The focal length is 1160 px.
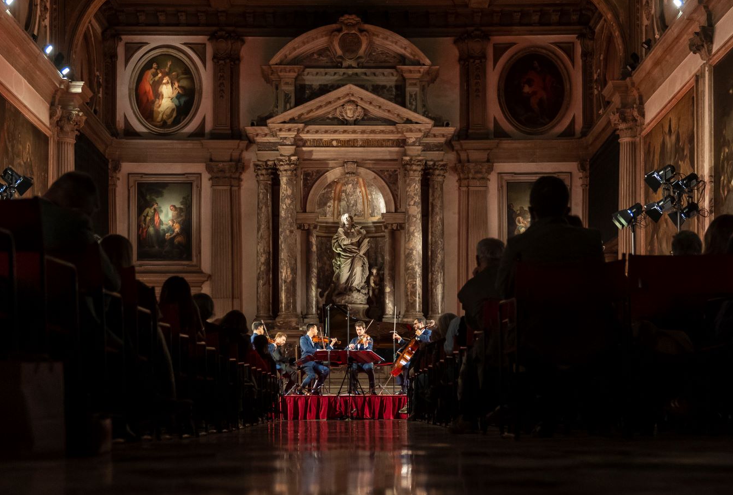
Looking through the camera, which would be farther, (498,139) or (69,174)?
(498,139)

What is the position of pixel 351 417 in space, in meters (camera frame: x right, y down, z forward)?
(-0.20, 2.24, 15.27)

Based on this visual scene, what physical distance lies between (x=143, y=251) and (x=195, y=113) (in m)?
2.81

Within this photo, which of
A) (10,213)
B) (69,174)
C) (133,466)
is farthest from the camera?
(69,174)

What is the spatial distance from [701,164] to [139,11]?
476 inches

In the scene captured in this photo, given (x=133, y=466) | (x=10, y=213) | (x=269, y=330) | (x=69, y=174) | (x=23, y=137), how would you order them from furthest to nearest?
1. (x=269, y=330)
2. (x=23, y=137)
3. (x=69, y=174)
4. (x=10, y=213)
5. (x=133, y=466)

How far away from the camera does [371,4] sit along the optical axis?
22.2 m

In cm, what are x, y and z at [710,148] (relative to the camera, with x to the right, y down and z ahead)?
(391, -113, 1330)

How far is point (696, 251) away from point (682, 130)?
27.2 feet

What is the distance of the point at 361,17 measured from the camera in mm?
22000

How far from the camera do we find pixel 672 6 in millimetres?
15340

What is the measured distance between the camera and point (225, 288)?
855 inches

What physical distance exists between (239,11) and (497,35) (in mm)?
4928

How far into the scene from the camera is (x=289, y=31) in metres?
22.1

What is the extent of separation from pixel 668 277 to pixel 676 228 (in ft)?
30.7

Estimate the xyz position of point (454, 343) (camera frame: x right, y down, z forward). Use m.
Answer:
(0.61, 0.67, 8.11)

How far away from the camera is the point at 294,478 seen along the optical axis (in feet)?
8.42

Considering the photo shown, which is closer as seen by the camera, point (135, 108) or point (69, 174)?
point (69, 174)

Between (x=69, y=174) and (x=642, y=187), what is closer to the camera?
(x=69, y=174)

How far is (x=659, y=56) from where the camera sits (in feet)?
50.8

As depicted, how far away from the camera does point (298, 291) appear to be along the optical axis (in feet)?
71.3

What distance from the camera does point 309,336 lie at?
55.5ft

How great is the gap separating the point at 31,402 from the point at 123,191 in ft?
61.8
